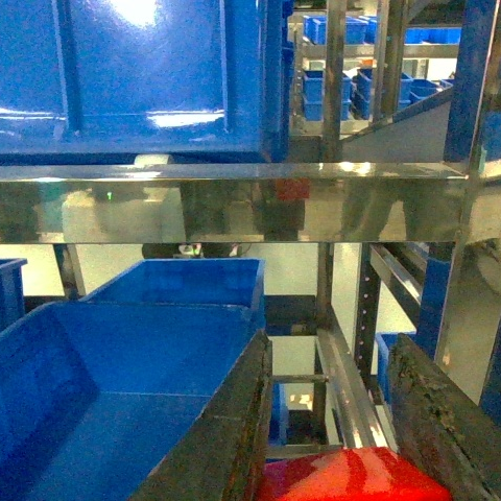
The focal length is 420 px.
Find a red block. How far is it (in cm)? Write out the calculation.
Location: (352, 478)
Endpoints: (263, 473), (425, 473)
Size in pixels = 425 − 263 = 162 px
Actual size ≈ 2.9 cm
Distance = focal length × actual size / size in pixels = 420 × 2.9 / 162 = 7.5 cm
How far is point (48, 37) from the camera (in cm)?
25.8
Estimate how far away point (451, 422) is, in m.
0.070
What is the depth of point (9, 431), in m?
0.552
